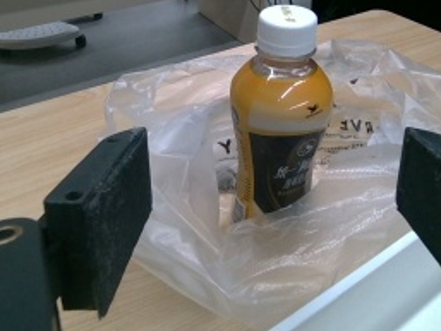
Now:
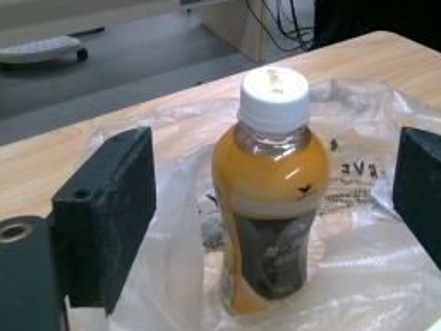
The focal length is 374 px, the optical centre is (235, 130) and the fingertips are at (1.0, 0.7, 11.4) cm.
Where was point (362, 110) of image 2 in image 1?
[360, 67]
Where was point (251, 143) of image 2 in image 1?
[266, 72]
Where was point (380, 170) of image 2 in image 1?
[375, 127]
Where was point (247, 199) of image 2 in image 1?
[262, 119]
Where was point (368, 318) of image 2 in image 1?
[366, 212]
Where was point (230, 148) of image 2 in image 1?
[248, 76]
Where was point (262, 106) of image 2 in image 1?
[278, 32]
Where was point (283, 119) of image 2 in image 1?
[296, 43]
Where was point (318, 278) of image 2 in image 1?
[323, 184]
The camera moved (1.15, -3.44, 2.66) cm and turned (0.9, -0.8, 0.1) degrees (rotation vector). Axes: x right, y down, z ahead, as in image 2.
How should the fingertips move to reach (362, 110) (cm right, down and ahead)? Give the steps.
In image 1: (360, 67)
Lens distortion: small
With the camera's turn undone = (360, 67) rotated by (-0.9, 0.8, -0.1) degrees = (365, 73)
Parallax in y = 73 − 110 = -37 px
Pixels from centre = 73 − 130 = -57 px
Depth = (focal length × move down − pixels from centre × move ahead) ÷ parallax = (374 × (-3.44) − (-57) × 2.66) ÷ (-37) = (-1286.56 − (-151.62)) ÷ (-37) = -1134.94 ÷ (-37) = 30.7 cm
Right of the camera = (x − centre x) × depth ÷ focal length = (362 − 235) × 30.7 ÷ 374 = 10.4 cm
Down from the camera = (y − centre y) × depth ÷ focal length = (110 − 130) × 30.7 ÷ 374 = -1.6 cm
From the fingertips = (right, down, depth) − fingertips = (10.4, -1.6, 30.7) − (1.0, 0.7, 11.4) = (9.4, -2.3, 19.3) cm
Would closing now pinch that exact spot? no
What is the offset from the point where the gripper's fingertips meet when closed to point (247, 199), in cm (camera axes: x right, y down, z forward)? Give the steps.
In image 1: (262, 119)
Lens distortion: small
With the camera's turn undone = (262, 119) rotated by (-0.9, 0.8, -0.1) degrees = (267, 125)
Parallax in y = 125 − 199 = -74 px
Pixels from centre = 125 − 130 = -5 px
Depth = (focal length × move down − pixels from centre × move ahead) ÷ parallax = (374 × (-3.44) − (-5) × 2.66) ÷ (-74) = (-1286.56 − (-13.3)) ÷ (-74) = -1273.26 ÷ (-74) = 17.2 cm
Right of the camera = (x − centre x) × depth ÷ focal length = (247 − 235) × 17.2 ÷ 374 = 0.6 cm
Down from the camera = (y − centre y) × depth ÷ focal length = (199 − 130) × 17.2 ÷ 374 = 3.2 cm
From the fingertips = (right, down, depth) − fingertips = (0.6, 3.2, 17.2) − (1.0, 0.7, 11.4) = (-0.4, 2.5, 5.8) cm
Would closing now pinch that exact spot? no
